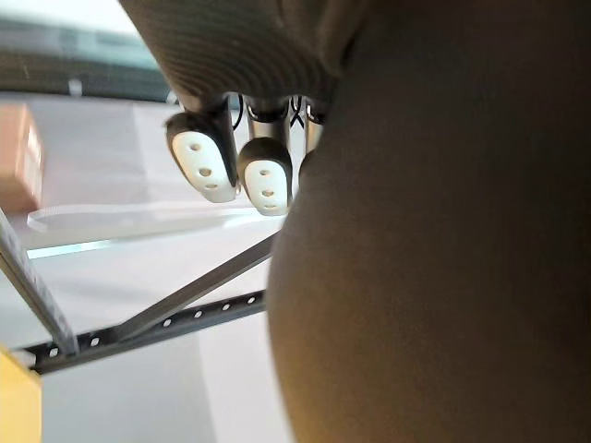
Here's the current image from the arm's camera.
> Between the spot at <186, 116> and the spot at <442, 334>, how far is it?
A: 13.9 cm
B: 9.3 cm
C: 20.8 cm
B: 9.3 cm
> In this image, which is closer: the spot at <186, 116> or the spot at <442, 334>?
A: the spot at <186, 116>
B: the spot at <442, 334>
B: the spot at <442, 334>
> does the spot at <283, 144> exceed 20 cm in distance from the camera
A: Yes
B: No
B: No
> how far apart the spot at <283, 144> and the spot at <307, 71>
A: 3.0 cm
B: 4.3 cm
B: 4.3 cm
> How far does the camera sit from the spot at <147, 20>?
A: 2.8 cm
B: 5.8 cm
B: 5.8 cm
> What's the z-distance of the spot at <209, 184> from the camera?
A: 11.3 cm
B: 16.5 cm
A: 11.3 cm
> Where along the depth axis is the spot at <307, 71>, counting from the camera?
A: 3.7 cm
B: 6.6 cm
B: 6.6 cm
